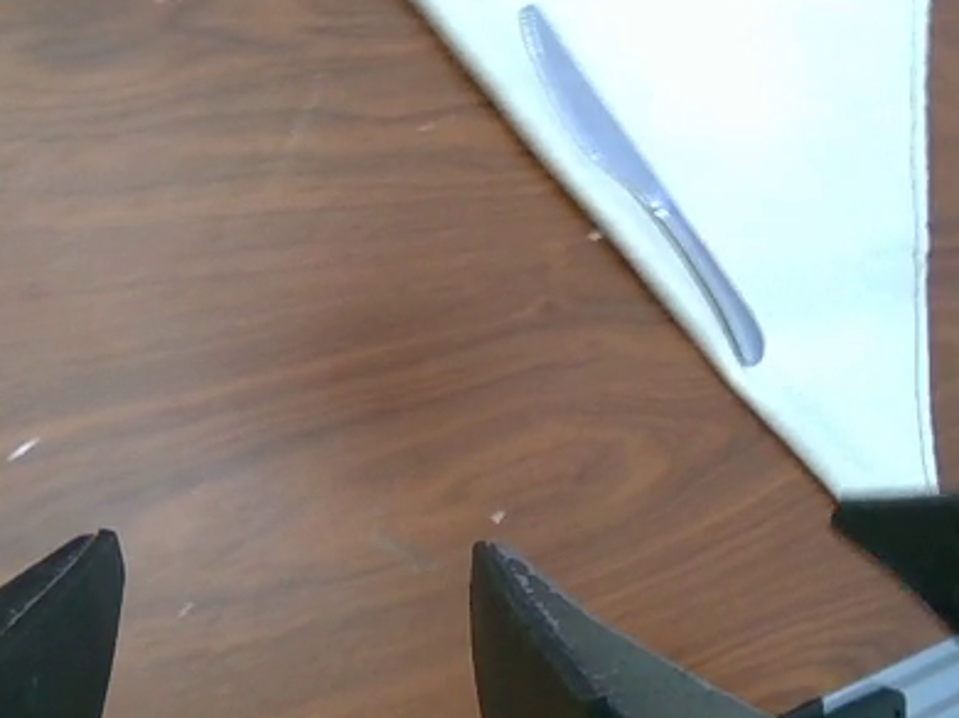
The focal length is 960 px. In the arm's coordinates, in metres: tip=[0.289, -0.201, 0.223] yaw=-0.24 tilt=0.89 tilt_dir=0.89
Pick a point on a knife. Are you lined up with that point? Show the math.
Knife: at (647, 193)
Going straight down, the gripper lands at: (29, 441)
Gap right in the picture ≈ 0.289 m
Gap up in the picture ≈ 0.110 m
Picture right, in the arm's axes = (cos(yaw), sin(yaw)) = (cos(-0.24), sin(-0.24)) = (0.971, -0.238)
Picture up, in the arm's axes = (-sin(yaw), cos(yaw)) = (0.238, 0.971)
Move = gap right × picture right + gap up × picture up = 0.289 × (0.971, -0.238) + 0.110 × (0.238, 0.971) = (0.307, 0.038) m
Target = tip + move = (0.289, -0.201) + (0.307, 0.038) = (0.596, -0.163) m
Length of the move = √(0.307² + 0.038²) = 0.309 m
Lined up (within 0.02 m)? 0.309 ≥ 0.02, so no
